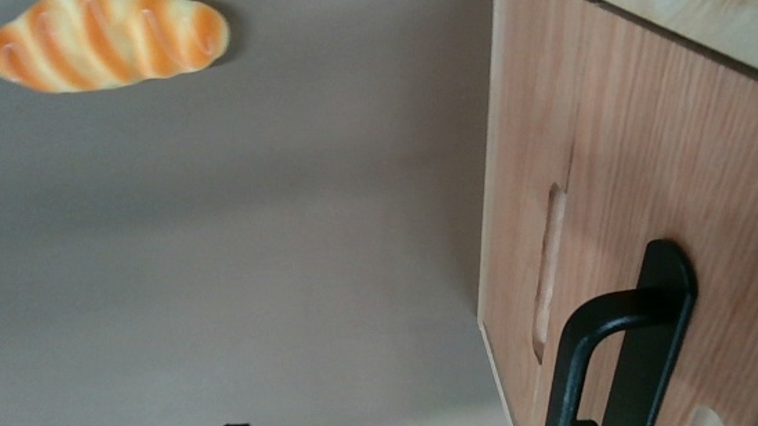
The along-axis distance from the fingertips to the top drawer at (650, 226) works out to 1.4 inches.
In end-effector coordinates, the vertical delta from the gripper's pointing axis to the top drawer at (650, 226) is 2.0 inches up.
The lateral shift required before the jaws line up with the top drawer at (650, 226) is 3.4 inches right.
